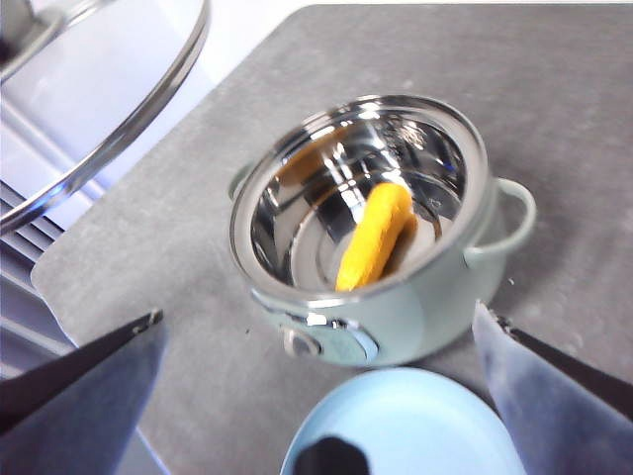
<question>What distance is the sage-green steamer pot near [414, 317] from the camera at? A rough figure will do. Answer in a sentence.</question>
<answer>The depth is 34 centimeters.</answer>
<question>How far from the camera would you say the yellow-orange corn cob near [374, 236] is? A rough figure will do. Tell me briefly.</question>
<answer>Maybe 41 centimeters.</answer>
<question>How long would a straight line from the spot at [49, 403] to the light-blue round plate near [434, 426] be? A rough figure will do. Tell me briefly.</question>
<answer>About 35 centimeters.</answer>
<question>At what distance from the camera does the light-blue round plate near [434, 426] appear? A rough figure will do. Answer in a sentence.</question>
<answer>It's 37 centimeters away.</answer>
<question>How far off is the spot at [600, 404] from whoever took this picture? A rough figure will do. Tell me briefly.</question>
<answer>8 centimeters from the camera.</answer>
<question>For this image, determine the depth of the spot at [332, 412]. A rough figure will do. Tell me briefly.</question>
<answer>Close to 40 centimeters.</answer>
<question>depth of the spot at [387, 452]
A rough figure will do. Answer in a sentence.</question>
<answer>I'd estimate 37 centimeters.</answer>
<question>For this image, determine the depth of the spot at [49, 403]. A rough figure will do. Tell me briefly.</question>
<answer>Close to 8 centimeters.</answer>
